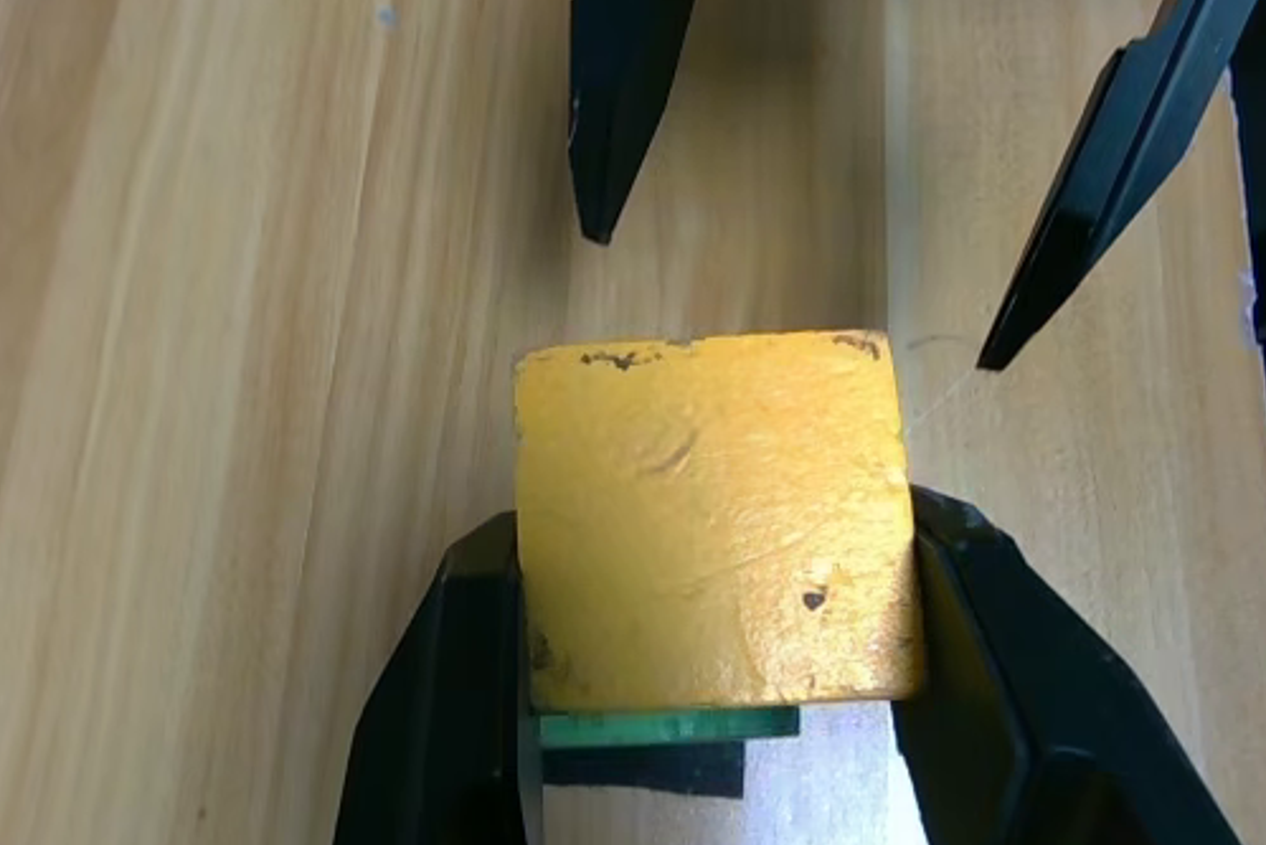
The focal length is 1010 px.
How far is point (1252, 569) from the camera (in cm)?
22.8
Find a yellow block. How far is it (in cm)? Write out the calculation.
Pixel: (716, 506)
Edges: (518, 535), (908, 510)
Apparent size = √((908 - 518)² + (535 - 510)²) = 391 px
Actual size ≈ 4.3 cm
Distance from the camera = focal length × actual size / apparent size = 1010 × 4.3 / 391 = 11.1 cm
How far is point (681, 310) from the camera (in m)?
0.253
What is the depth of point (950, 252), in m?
0.253
